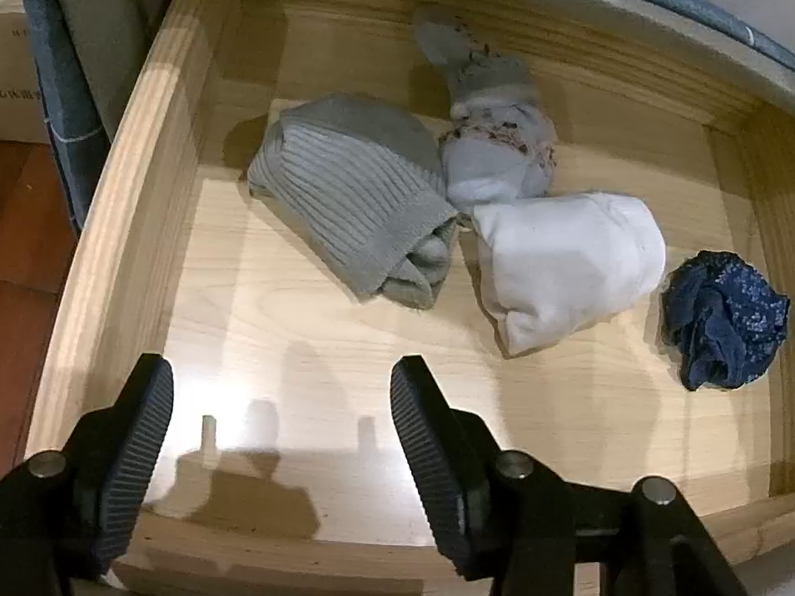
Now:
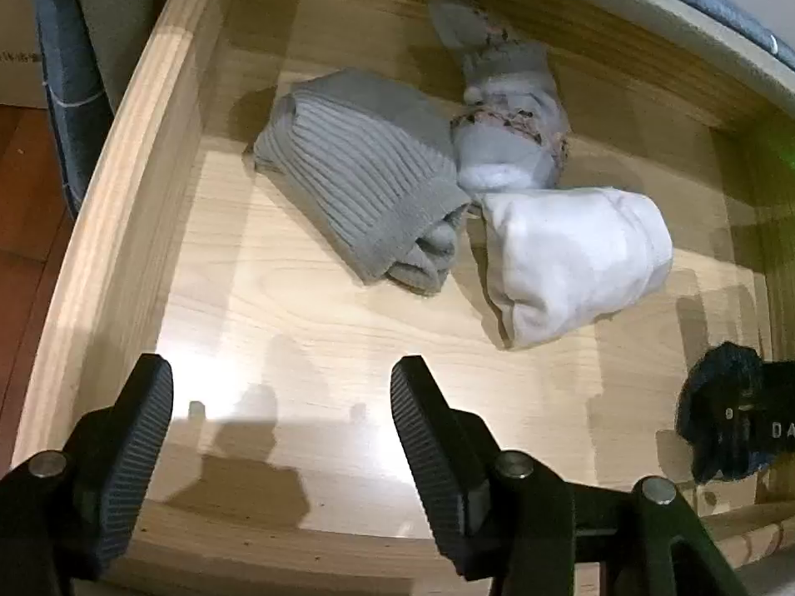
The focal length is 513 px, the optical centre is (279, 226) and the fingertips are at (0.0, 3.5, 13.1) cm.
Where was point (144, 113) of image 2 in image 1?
[136, 146]
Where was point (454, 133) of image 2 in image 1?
[442, 149]
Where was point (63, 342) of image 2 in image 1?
[67, 361]
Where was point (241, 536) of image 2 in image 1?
[244, 544]
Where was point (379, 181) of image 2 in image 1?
[367, 200]
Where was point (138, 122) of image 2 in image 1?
[131, 155]
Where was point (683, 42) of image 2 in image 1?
[654, 41]
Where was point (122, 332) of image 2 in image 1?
[126, 353]
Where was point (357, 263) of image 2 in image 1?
[351, 280]
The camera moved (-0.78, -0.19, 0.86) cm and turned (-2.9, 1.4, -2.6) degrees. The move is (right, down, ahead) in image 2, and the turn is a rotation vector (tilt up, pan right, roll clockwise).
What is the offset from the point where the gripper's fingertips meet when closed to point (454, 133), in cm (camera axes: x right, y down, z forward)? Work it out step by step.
Same point in image 1: (442, 149)
Lens distortion: too large to triangulate
Depth by eye: about 23.3 cm
Right of the camera: about 8.4 cm
Down from the camera: about -4.5 cm
Offset = (right, down, depth) - fingertips = (8.4, -4.5, 23.3) - (0.0, 3.5, 13.1) = (8.4, -8.0, 10.2) cm
Between the fingers? no
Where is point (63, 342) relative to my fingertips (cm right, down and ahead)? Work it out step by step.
Same point in image 1: (67, 361)
Lens distortion: too large to triangulate
Depth by eye: about 12.6 cm
Right of the camera: about -5.8 cm
Down from the camera: about 3.1 cm
Offset = (right, down, depth) - fingertips = (-5.8, 3.1, 12.6) - (0.0, 3.5, 13.1) = (-5.8, -0.4, -0.5) cm
Between the fingers? no
